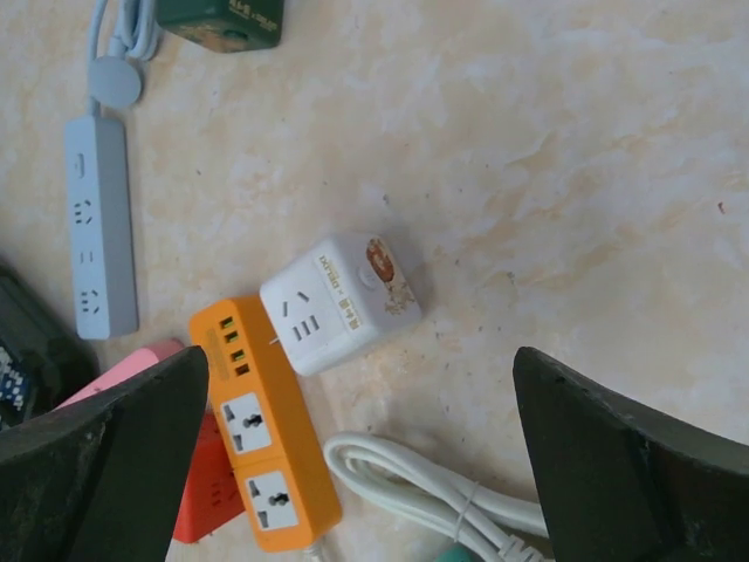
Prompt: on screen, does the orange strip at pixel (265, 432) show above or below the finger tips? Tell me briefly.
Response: The orange strip at pixel (265, 432) appears below the finger tips in the frame.

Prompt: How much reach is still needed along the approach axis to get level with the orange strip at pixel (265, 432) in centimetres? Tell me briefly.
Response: Around 4.9cm to go.

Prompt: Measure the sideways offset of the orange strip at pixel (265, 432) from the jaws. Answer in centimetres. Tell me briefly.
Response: 6.3cm left to line up with the orange strip at pixel (265, 432).

